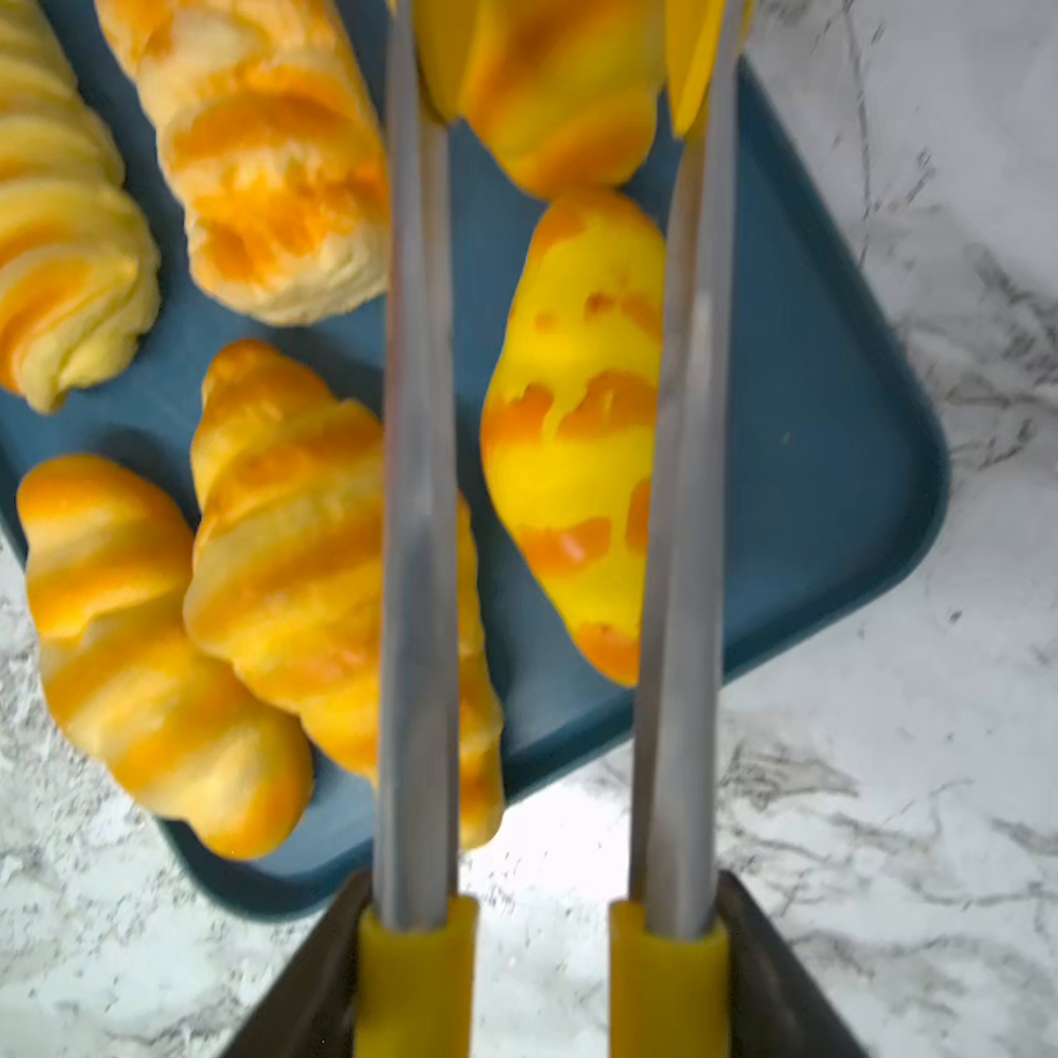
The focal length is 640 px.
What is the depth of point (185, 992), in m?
0.230
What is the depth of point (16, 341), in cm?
18.4
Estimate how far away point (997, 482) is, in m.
0.189
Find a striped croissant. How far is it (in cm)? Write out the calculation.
Position in the image: (154, 707)
Edge pixels: (36, 468), (251, 858)
Span in pixels = √((251 − 36)² + (858 − 468)²) = 445 px
True span ≈ 12.8 cm
Depth = focal length × true span ÷ span in pixels = 640 × 12.8 ÷ 445 = 18.4 cm
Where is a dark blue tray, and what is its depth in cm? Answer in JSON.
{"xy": [836, 490], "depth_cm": 19.4}
